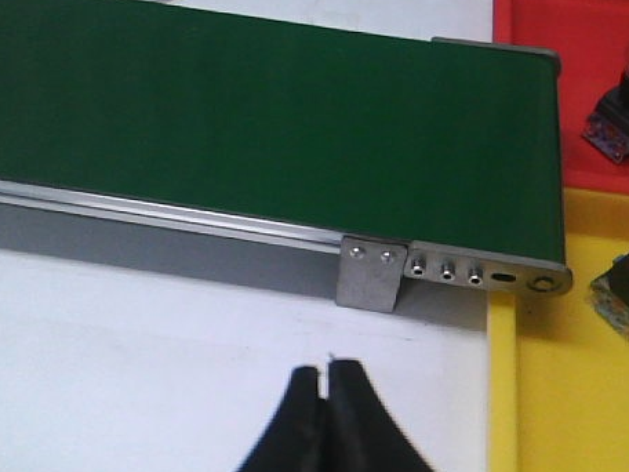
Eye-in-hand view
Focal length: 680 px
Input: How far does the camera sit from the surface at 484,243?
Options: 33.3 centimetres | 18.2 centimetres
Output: 33.3 centimetres
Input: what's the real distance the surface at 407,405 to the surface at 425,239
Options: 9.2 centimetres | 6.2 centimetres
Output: 9.2 centimetres
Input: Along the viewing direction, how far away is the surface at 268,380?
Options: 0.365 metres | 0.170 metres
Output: 0.365 metres
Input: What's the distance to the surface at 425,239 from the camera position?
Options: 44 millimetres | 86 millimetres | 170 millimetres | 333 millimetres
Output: 333 millimetres
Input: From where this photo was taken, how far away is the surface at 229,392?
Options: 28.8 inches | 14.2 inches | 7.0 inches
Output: 14.2 inches
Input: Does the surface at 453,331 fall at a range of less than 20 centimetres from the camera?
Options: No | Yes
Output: No
